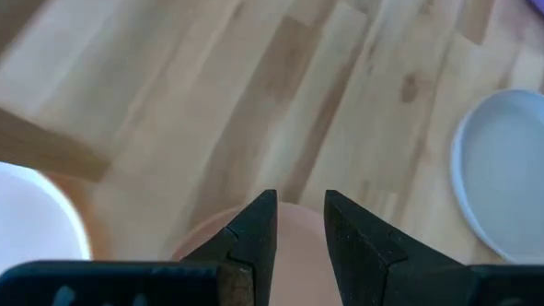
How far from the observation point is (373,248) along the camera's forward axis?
0.220ft

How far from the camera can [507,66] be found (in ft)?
1.142

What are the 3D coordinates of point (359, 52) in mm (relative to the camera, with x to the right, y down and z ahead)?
(91, -105, 309)

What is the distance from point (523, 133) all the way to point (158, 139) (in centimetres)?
39.0

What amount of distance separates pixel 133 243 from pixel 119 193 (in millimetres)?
41

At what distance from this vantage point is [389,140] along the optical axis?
11.68 inches

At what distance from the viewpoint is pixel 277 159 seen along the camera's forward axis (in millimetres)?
270

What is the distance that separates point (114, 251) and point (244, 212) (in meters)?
0.195

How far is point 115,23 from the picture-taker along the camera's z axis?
0.263 m

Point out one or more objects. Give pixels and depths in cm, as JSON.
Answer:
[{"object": "pale plate", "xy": [22, 219], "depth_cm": 22.1}]

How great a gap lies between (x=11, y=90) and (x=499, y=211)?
0.463 m

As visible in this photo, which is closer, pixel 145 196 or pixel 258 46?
pixel 145 196

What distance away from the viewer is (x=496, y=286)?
37 mm

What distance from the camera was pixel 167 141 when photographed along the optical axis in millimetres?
253

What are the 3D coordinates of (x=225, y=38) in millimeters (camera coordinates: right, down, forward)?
(-43, -108, 281)

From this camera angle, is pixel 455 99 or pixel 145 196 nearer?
pixel 145 196

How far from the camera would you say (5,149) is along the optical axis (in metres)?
0.227

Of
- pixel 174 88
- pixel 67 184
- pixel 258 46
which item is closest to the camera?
pixel 67 184
